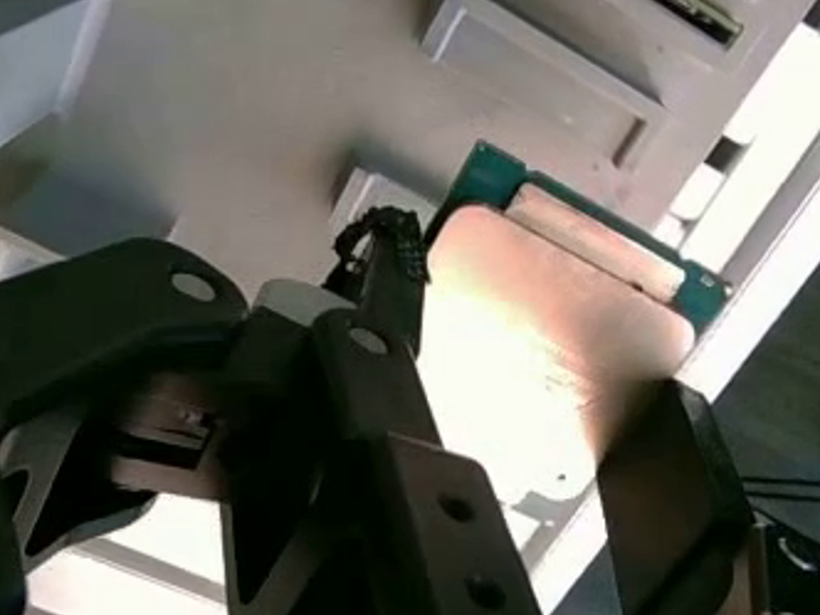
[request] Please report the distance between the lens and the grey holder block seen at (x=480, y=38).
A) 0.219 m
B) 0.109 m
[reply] A) 0.219 m
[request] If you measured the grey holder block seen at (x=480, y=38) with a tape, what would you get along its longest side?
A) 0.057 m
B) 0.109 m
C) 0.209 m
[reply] A) 0.057 m
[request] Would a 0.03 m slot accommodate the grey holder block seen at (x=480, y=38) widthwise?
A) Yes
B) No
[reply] A) Yes
